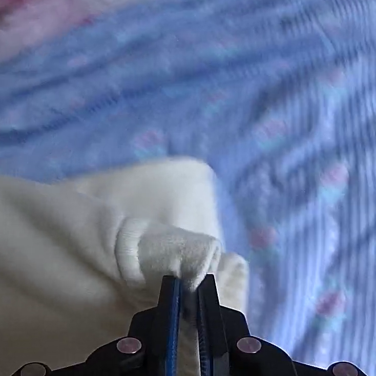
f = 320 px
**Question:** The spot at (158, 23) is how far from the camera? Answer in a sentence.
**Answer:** The spot at (158, 23) has a depth from the camera of 33.0 cm.

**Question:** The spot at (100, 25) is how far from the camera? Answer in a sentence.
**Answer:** The spot at (100, 25) has a depth from the camera of 35.2 cm.

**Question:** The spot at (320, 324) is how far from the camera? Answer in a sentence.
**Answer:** The spot at (320, 324) has a depth from the camera of 16.9 cm.

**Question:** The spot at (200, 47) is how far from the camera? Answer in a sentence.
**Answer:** The spot at (200, 47) has a depth from the camera of 26.6 cm.

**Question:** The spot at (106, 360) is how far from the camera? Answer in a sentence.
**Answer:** The spot at (106, 360) has a depth from the camera of 6.4 cm.

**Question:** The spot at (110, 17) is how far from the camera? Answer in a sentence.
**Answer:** The spot at (110, 17) has a depth from the camera of 35.1 cm.

